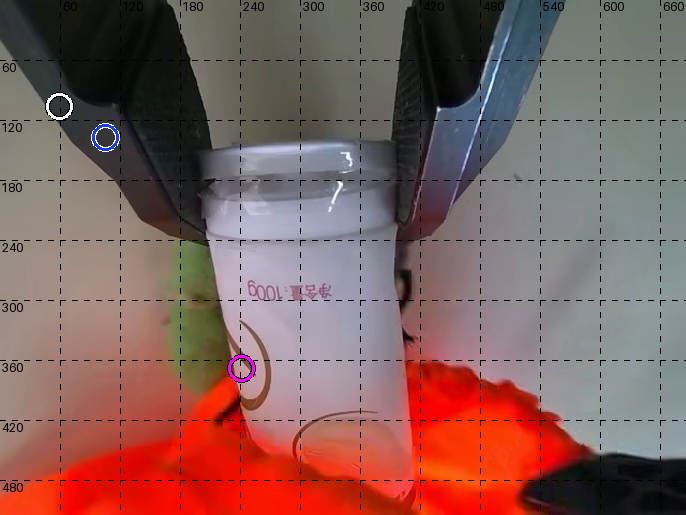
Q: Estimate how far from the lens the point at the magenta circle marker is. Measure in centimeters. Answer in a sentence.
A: In this image, the depth of the point at the magenta circle marker is roughly 9.3 centimetres.
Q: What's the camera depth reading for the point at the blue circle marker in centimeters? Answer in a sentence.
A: The camera is separated from the point at the blue circle marker by 6.0 centimetres.
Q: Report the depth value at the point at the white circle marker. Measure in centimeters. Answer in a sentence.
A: The distance between the lens and the point at the white circle marker is 5.7 centimetres.
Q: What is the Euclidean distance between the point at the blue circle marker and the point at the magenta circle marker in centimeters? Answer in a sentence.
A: The straight-line distance between the point at the blue circle marker and the point at the magenta circle marker is 5.4 centimetres.
